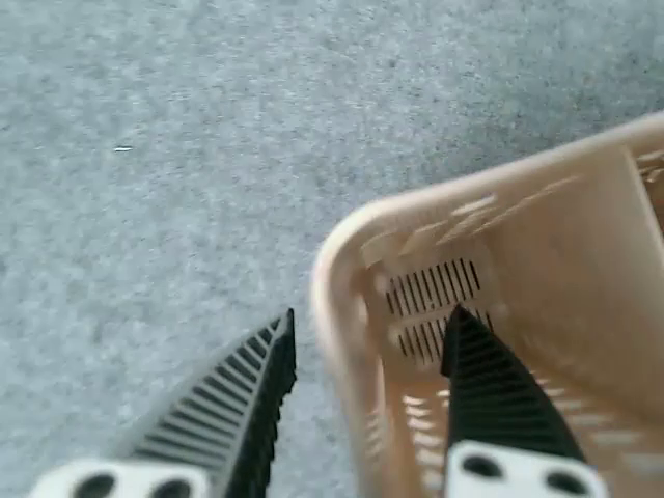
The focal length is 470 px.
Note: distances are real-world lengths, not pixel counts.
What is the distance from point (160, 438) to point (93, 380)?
20.5 centimetres

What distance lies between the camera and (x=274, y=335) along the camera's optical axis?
0.114 meters

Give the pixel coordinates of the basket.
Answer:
(541, 239)

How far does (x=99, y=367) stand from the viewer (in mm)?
260

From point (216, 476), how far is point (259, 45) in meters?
0.235

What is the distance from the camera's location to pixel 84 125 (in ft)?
0.855

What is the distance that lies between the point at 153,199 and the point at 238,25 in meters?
0.107

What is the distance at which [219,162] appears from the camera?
256 mm

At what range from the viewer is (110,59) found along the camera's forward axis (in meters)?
0.264

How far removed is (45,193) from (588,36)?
0.302 m

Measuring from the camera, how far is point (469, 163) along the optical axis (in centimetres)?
24.4

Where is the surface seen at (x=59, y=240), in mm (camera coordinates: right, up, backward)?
(-145, 2, -261)

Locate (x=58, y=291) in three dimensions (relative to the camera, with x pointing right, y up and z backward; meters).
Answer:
(-0.146, -0.026, -0.261)

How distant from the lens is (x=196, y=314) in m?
0.254

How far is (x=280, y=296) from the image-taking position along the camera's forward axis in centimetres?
25.1
